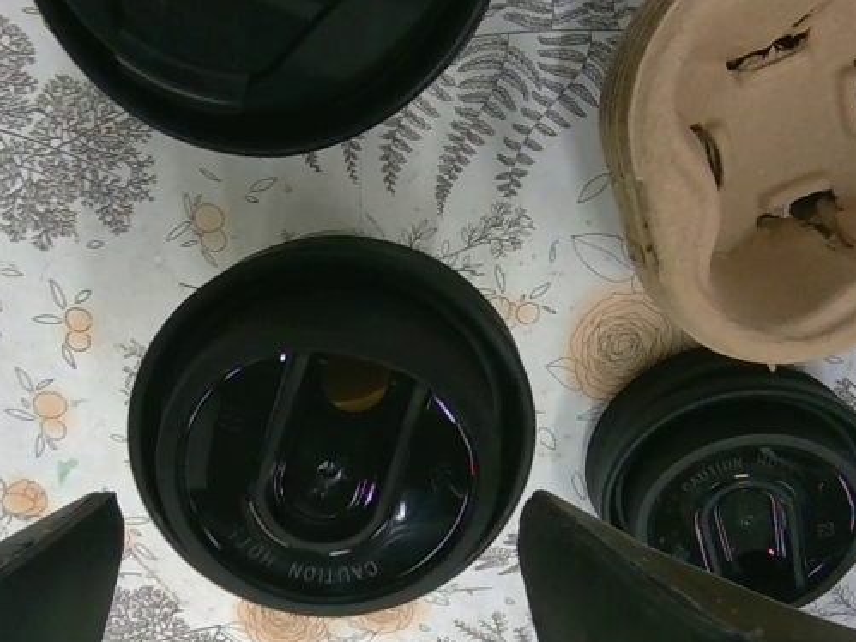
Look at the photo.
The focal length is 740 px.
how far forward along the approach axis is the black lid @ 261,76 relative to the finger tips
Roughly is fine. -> 4 cm
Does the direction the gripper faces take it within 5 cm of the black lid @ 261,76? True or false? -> false
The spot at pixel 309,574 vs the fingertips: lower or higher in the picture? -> lower
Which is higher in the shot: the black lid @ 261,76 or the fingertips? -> the black lid @ 261,76
